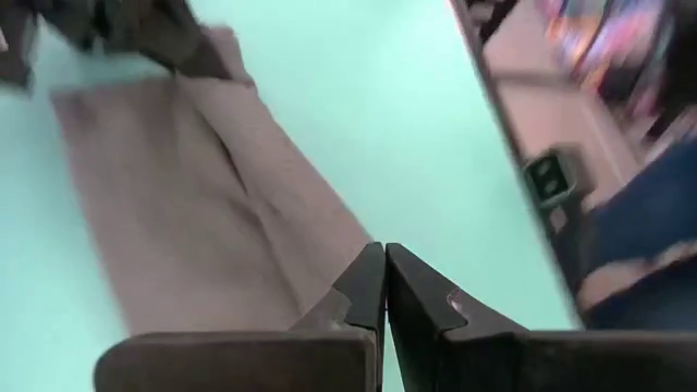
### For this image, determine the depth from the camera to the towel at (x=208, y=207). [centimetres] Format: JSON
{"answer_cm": 24.6}

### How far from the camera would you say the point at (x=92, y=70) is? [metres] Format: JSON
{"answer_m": 0.259}

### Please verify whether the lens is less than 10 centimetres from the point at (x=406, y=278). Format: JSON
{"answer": true}

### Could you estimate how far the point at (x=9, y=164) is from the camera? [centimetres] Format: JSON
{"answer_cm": 21.9}

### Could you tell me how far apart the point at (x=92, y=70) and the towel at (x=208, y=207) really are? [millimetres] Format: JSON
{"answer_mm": 138}

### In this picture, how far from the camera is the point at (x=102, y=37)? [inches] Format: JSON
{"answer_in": 8.2}

